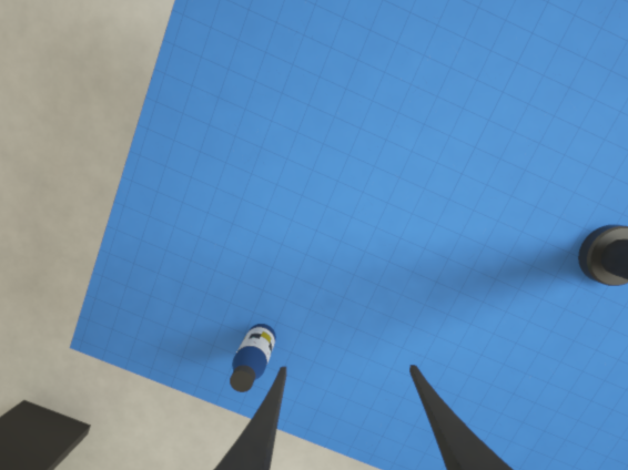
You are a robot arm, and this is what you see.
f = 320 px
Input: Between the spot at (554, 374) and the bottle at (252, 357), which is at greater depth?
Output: The spot at (554, 374).
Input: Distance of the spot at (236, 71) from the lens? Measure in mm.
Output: 459 millimetres from the camera.
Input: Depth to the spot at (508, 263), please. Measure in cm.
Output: 48 centimetres from the camera.
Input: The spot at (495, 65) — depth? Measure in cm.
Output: It's about 44 centimetres away.
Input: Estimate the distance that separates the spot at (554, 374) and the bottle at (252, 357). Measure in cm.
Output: 48 centimetres
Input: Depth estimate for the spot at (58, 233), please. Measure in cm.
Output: I'd say 137 centimetres.
